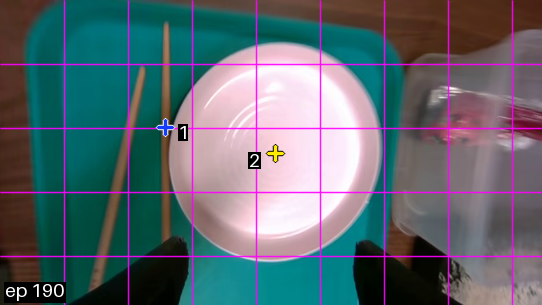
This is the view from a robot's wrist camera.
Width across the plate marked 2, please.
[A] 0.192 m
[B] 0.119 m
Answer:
A
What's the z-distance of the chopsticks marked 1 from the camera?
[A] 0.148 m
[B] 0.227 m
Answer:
B
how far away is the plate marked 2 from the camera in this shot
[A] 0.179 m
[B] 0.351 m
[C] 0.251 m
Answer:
C
